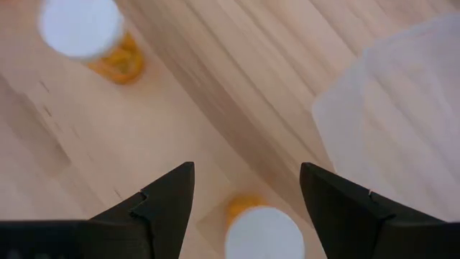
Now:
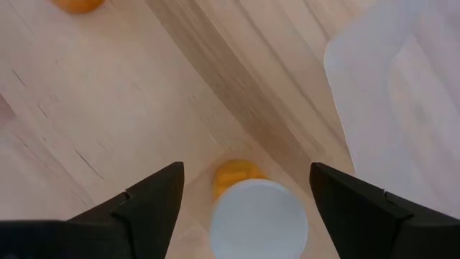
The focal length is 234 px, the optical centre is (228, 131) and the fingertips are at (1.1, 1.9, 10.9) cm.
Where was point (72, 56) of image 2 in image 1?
[116, 115]
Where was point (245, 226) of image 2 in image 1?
[252, 243]
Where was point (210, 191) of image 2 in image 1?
[224, 221]
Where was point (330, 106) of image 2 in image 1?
[320, 146]
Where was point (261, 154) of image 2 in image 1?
[264, 187]
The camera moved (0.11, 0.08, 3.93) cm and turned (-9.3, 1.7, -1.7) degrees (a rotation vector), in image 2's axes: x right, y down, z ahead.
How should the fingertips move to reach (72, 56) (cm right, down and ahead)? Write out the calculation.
Same point in image 1: (116, 115)
Lens distortion: small
With the camera's turn undone = (116, 115) rotated by (9.3, -1.7, 1.7) degrees = (105, 72)
Disparity in x = 105 - 72 = 33 px
Pixels from centre = 105 - 228 = -123 px
Depth = (focal length · move right - pixels from centre · move ahead) / disparity = (234 · 0.11 - (-123) · 3.93) / 33 = (25.74 - (-483.39)) / 33 = 509.13 / 33 = 15.4 cm
Right of the camera ≈ -10.5 cm
Down from the camera ≈ -5.0 cm
From the fingertips = (right, down, depth) - fingertips = (-10.5, -5.0, 15.4) - (1.1, 1.9, 10.9) = (-11.6, -6.9, 4.5) cm
Is that point where the fingertips would close? no
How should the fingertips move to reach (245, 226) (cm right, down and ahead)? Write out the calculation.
Same point in image 1: (252, 243)
Lens distortion: small
With the camera's turn undone = (252, 243) rotated by (9.3, -1.7, 1.7) degrees = (241, 200)
Disparity in y = 200 - 226 = -26 px
Pixels from centre = 200 - 131 = 69 px
Depth = (focal length · move down - pixels from centre · move ahead) / disparity = (234 · 0.08 - 69 · 3.93) / (-26) = (18.72 - 271.17) / (-26) = -252.45 / (-26) = 9.7 cm
Right of the camera = (x - centre x) · depth / focal length = (245 - 228) · 9.7 / 234 = 0.7 cm
Down from the camera = (y - centre y) · depth / focal length = (226 - 131) · 9.7 / 234 = 3.9 cm
From the fingertips = (right, down, depth) - fingertips = (0.7, 3.9, 9.7) - (1.1, 1.9, 10.9) = (-0.4, 2.0, -1.2) cm
Is that point where the fingertips would close? maybe
